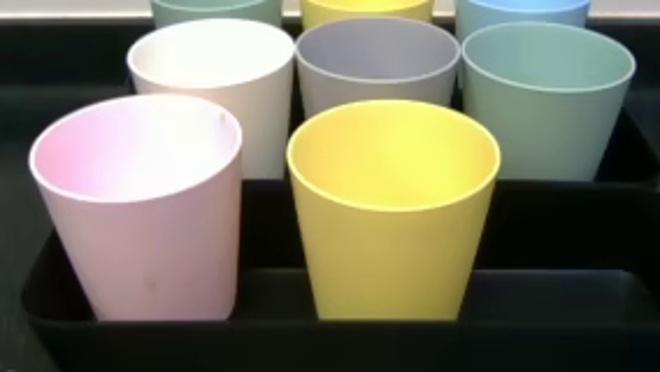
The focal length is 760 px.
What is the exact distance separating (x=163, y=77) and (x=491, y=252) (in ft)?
0.590

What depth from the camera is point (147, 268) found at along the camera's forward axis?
265 mm

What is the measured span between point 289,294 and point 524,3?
0.236 metres

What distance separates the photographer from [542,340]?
26.5 cm

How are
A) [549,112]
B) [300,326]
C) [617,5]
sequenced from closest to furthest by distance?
[300,326], [549,112], [617,5]

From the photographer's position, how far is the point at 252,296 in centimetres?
34.1

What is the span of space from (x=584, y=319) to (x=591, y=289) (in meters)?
0.021

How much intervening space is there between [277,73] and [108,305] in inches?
5.16

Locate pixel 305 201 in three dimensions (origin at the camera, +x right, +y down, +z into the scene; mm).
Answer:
(-8, 5, 260)

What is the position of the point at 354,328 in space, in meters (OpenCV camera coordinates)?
(0.009, 0.050, 0.264)

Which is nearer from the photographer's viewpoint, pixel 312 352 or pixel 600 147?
pixel 312 352

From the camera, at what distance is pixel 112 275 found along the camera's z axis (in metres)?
0.268

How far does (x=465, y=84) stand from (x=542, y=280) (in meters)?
0.098

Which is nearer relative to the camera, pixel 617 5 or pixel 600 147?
pixel 600 147

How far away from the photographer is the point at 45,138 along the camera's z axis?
0.908ft

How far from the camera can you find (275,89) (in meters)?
0.354

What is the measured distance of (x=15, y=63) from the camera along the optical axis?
1.721 ft

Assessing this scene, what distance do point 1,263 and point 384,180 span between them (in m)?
0.194

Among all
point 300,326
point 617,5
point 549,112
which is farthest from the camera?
point 617,5

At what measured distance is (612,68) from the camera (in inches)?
14.02

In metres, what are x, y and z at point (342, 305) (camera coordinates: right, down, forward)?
(0.005, 0.044, 0.279)

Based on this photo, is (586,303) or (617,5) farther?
(617,5)

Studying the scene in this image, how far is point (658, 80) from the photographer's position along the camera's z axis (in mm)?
495
